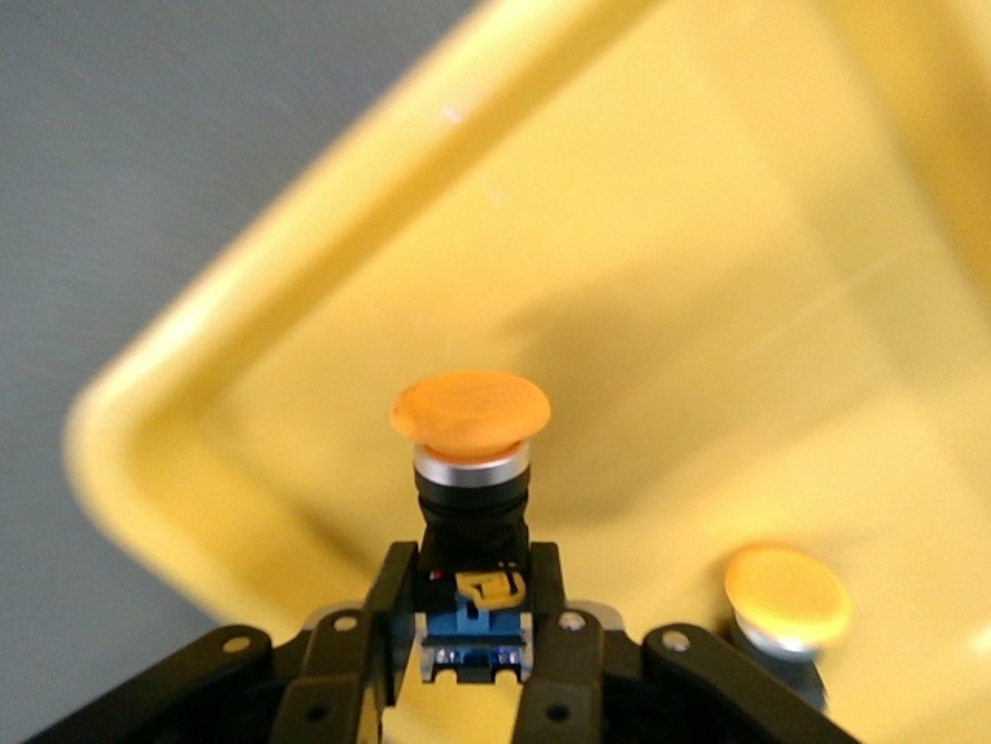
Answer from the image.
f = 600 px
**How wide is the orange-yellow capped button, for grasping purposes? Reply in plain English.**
The orange-yellow capped button: about 3.8 cm.

